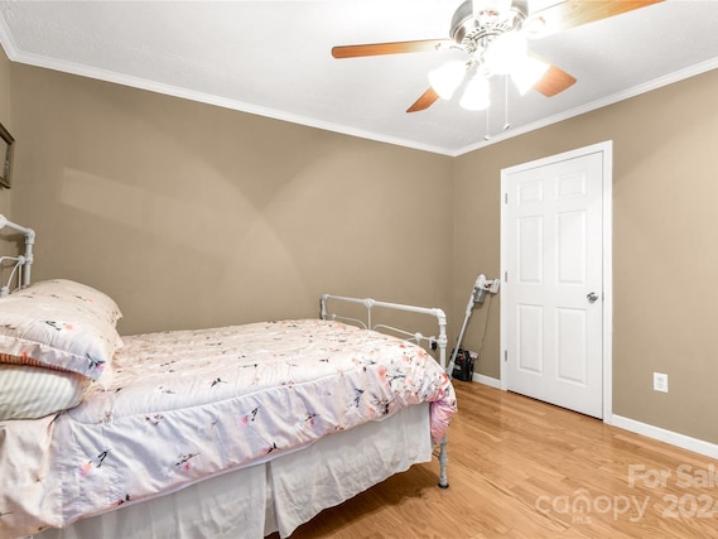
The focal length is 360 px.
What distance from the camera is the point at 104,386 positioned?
1.14 meters

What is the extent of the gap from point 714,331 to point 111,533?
3092 mm

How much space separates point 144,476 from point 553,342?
296 cm

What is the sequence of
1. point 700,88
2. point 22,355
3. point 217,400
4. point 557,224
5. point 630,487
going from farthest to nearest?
point 557,224
point 700,88
point 630,487
point 217,400
point 22,355

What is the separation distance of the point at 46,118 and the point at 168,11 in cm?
107

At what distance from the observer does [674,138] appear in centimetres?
235

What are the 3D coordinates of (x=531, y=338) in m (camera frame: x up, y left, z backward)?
(-0.60, -1.50, -3.17)

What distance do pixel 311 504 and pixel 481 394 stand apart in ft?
7.18

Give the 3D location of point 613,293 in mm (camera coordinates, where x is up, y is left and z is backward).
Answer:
(-172, -1828, -2638)

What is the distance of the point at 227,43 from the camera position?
6.59ft

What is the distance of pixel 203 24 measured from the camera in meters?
1.86

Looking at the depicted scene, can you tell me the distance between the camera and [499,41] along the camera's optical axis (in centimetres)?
134

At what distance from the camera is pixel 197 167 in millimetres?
2568

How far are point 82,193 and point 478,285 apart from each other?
3.17m

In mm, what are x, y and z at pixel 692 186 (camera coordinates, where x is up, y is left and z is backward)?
(513, -2052, -2272)

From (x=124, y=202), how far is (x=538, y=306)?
3237mm

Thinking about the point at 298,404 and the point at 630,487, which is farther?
the point at 630,487

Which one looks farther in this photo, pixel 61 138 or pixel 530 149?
pixel 530 149

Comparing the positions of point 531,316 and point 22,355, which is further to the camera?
point 531,316

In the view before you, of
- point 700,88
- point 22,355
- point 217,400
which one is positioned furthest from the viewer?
point 700,88

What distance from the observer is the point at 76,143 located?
2221mm

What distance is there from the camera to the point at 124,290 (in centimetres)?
235

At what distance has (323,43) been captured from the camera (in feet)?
6.57
